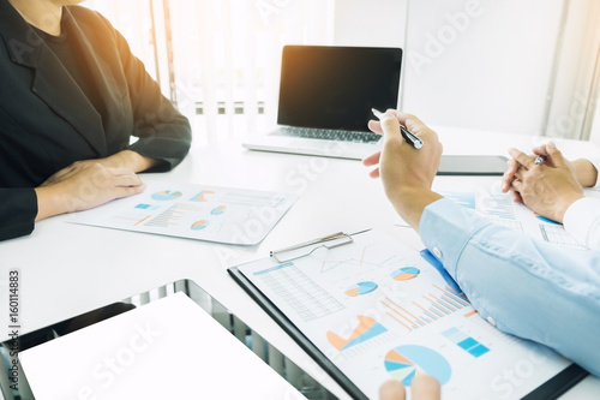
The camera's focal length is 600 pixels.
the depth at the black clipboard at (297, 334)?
Approximately 62.1 centimeters.

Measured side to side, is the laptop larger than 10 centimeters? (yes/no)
yes

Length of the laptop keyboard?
Looks like 23.5 centimeters.

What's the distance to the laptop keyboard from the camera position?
Estimated at 136.2 centimeters.

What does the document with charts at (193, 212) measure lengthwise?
Approximately 33.0 centimeters.

